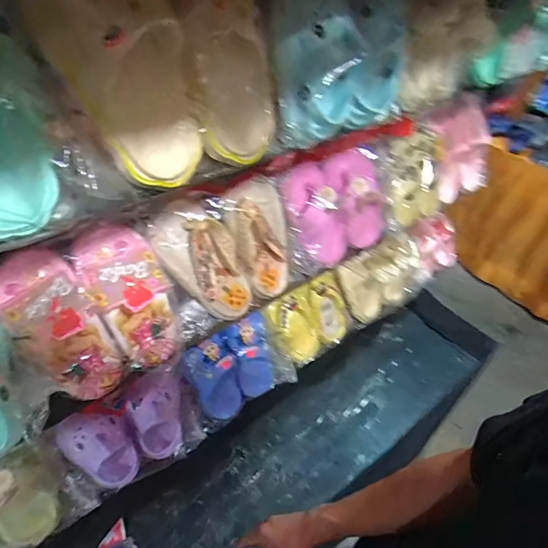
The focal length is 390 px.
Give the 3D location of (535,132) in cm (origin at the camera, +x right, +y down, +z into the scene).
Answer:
(135.9, -73.5, 206.9)

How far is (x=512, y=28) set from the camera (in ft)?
1.977

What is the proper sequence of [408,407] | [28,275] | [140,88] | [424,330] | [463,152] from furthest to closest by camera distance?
[424,330], [408,407], [463,152], [28,275], [140,88]

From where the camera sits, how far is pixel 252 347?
655 mm

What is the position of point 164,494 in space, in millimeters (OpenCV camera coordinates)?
(-208, 421, 737)

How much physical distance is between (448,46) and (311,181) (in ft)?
0.817

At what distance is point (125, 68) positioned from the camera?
0.293 meters

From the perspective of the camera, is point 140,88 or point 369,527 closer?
point 140,88

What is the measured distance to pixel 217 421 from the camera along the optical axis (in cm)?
67.0

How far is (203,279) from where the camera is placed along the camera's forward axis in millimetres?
507

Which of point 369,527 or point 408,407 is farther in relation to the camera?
point 408,407

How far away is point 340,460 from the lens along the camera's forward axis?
81.6 centimetres

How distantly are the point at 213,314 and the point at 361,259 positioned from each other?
37.9cm

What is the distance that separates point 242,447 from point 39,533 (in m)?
0.385

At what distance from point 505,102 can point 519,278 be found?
1062 mm

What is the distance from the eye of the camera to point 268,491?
0.777 meters

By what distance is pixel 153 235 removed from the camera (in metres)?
0.487

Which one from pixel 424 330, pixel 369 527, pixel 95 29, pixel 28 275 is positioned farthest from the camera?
pixel 424 330

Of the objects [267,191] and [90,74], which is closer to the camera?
[90,74]

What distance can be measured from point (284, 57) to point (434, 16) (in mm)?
206

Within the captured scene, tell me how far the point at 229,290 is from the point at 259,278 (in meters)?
0.058

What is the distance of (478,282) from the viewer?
6.995 feet

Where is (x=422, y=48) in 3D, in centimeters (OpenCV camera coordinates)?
(18.5, -28.0, 49.8)
